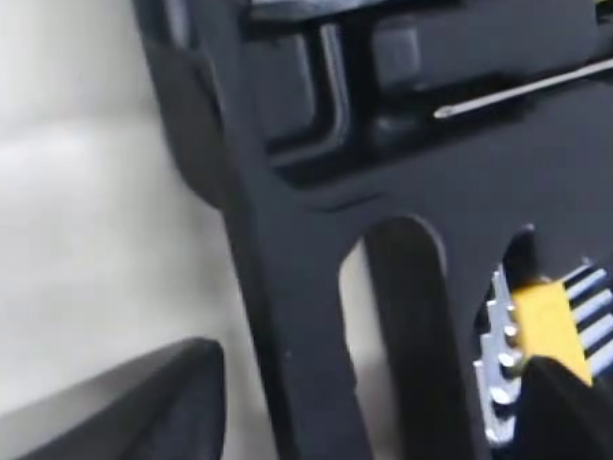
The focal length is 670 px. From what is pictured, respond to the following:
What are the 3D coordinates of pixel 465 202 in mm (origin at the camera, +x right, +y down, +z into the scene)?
(31, -5, 130)

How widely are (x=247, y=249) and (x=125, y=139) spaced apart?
0.109 feet

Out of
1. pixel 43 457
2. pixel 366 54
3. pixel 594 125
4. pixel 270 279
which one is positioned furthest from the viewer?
pixel 594 125

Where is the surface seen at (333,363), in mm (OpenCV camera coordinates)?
(5, 22, 111)

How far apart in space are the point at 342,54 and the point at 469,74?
1.09 inches

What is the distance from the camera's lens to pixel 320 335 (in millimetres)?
109

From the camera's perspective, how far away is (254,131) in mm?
100

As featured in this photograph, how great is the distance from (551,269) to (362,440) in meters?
0.064

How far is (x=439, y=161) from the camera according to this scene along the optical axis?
0.127 metres

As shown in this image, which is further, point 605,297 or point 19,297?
point 605,297

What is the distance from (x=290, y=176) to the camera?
11.2cm

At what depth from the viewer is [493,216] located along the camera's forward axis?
0.136 m

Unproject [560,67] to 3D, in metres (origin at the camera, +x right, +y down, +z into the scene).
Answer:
(0.058, -0.037, 0.152)

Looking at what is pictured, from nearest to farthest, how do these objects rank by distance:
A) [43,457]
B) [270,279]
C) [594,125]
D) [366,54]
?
[43,457] → [270,279] → [366,54] → [594,125]

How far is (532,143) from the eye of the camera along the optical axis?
143 mm

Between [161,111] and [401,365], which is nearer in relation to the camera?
[161,111]

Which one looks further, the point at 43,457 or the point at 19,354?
the point at 19,354

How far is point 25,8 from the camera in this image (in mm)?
109

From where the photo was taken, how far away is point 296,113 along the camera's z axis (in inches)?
5.01

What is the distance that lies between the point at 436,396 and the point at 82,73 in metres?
0.090

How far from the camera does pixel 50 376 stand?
0.115 meters

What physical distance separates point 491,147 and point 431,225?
0.082 feet

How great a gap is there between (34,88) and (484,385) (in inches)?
4.07
